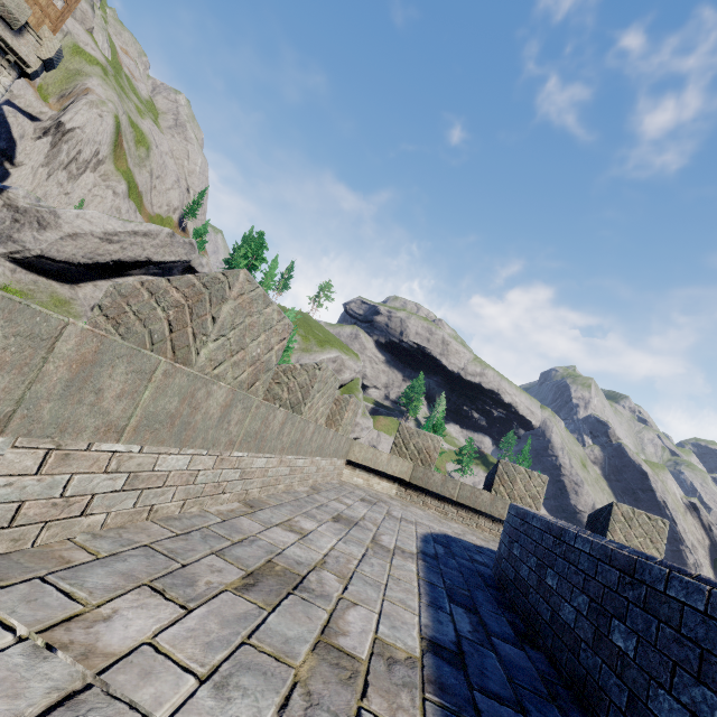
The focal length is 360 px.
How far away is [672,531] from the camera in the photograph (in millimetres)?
77000

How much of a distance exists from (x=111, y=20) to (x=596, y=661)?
119 meters

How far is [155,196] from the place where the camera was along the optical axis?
2415 inches

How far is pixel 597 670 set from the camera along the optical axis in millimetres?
2195

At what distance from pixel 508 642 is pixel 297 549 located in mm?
1822

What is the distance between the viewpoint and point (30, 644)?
120cm

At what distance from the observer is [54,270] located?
33.0 m

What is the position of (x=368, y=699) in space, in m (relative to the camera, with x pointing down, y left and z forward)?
(1.51, -0.04, 1.59)

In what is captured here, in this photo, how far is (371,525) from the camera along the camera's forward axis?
5.08 m

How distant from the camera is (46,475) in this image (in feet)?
5.51

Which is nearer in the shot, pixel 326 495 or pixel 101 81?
pixel 326 495

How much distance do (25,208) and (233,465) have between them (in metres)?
41.9

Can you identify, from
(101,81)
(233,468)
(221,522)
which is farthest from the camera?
(101,81)

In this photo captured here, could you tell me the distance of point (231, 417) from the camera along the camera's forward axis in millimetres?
3074

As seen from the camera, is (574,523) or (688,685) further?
(574,523)

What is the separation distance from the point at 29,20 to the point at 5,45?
293 cm

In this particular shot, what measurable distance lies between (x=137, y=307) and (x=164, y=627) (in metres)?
2.52

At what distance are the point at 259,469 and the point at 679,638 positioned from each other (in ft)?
11.6

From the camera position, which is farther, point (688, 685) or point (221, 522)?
point (221, 522)

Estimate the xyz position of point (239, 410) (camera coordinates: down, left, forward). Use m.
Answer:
(0.46, 1.05, 3.16)

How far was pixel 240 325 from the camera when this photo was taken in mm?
3266

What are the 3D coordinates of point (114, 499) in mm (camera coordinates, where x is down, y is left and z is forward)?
(835, 1447, 2129)

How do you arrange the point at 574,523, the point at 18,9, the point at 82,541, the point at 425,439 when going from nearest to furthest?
the point at 82,541 → the point at 425,439 → the point at 18,9 → the point at 574,523
